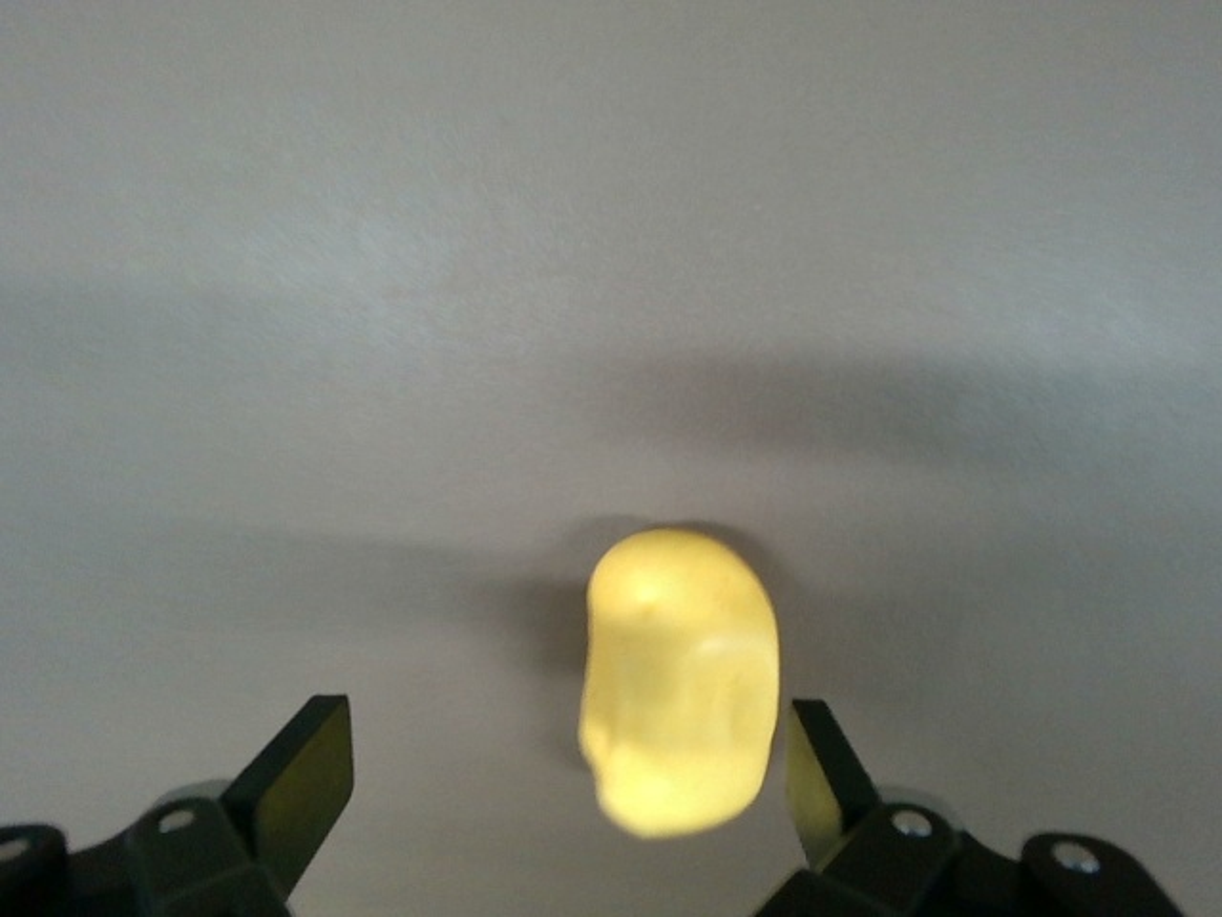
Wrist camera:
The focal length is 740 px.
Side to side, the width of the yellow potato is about 0.051 m.
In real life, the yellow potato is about 0.080 m long.
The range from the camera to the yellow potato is 0.187 m.
